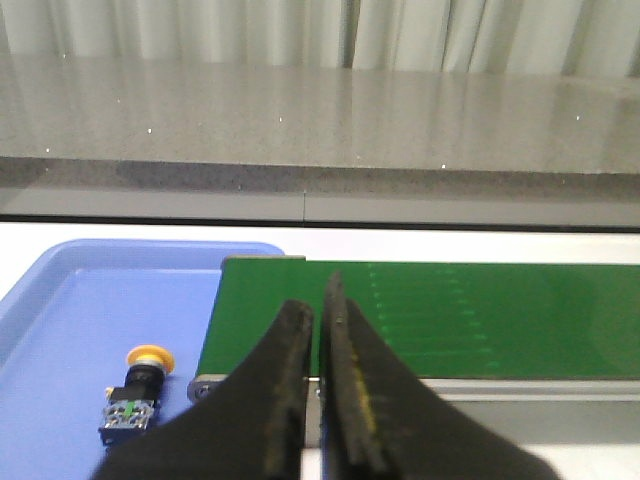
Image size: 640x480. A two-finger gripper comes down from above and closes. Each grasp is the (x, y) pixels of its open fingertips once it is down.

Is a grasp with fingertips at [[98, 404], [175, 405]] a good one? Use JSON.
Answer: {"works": true}

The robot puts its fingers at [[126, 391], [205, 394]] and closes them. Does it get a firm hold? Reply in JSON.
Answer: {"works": false, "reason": "blocked"}

